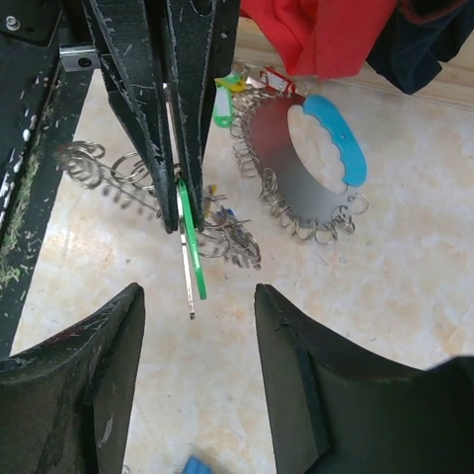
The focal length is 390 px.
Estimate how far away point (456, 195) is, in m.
0.457
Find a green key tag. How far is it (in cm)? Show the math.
Pixel: (222, 116)
Endpoints: (223, 87), (223, 127)
Apparent span = 127 − 87 = 40 px
Actual span ≈ 4.5 cm
Distance = focal length × actual span ÷ apparent span = 390 × 4.5 ÷ 40 = 43.9 cm
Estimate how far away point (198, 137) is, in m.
0.141
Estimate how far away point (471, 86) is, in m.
0.430
